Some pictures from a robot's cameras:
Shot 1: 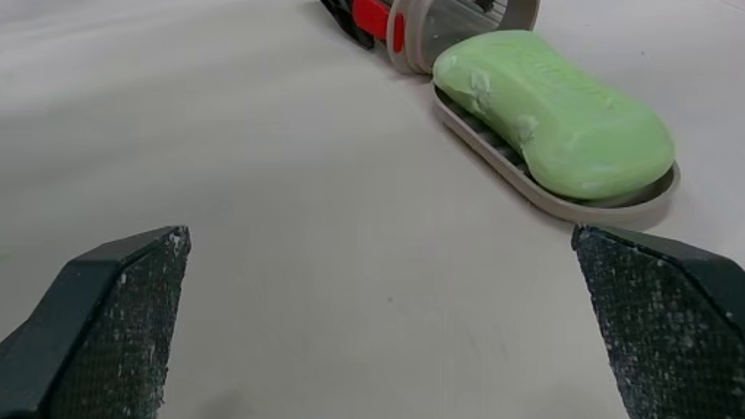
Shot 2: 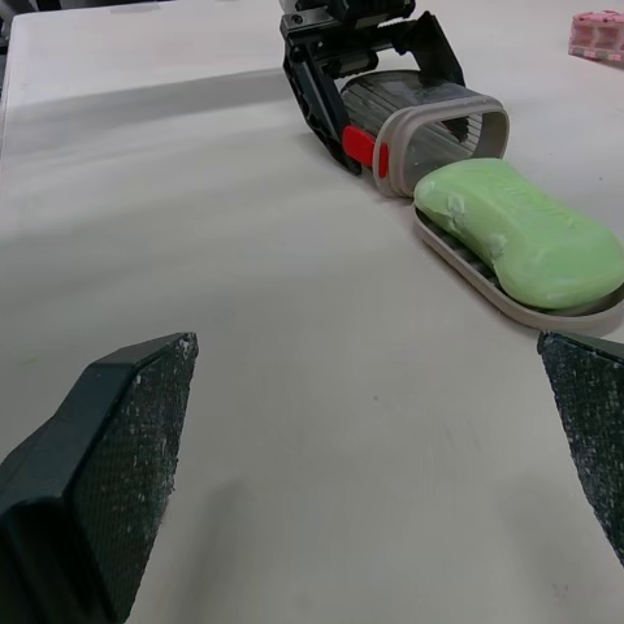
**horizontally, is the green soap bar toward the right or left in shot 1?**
right

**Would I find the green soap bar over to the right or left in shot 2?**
right

